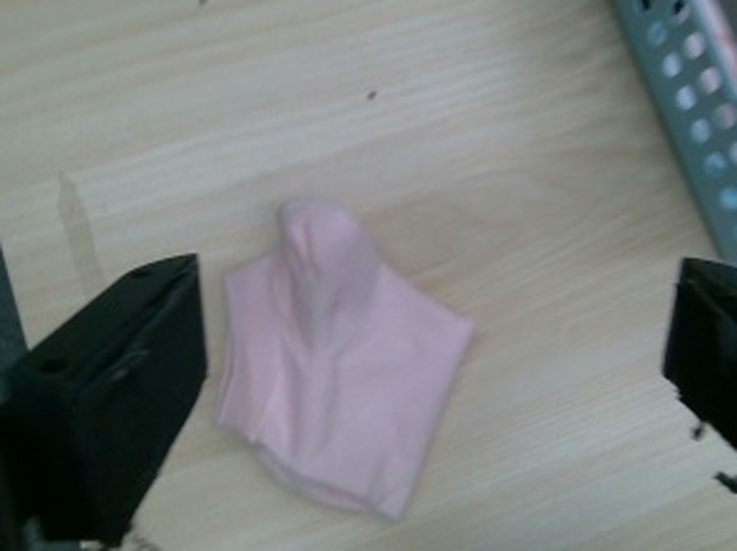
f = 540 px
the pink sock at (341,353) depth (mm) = 221
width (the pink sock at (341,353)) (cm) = 9.5
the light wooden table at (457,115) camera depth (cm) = 23.8
